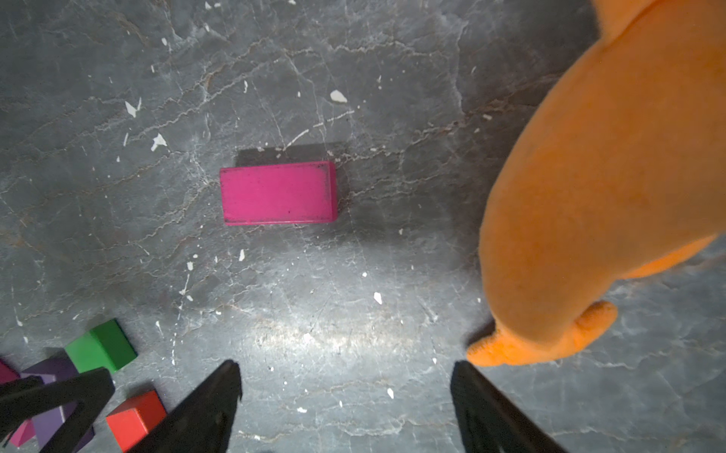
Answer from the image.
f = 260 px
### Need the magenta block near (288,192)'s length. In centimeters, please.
6.1 centimeters.

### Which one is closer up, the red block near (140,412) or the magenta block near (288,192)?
The magenta block.

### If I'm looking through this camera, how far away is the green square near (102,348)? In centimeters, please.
16.3 centimeters.

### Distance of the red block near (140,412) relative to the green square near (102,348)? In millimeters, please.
47 millimeters.

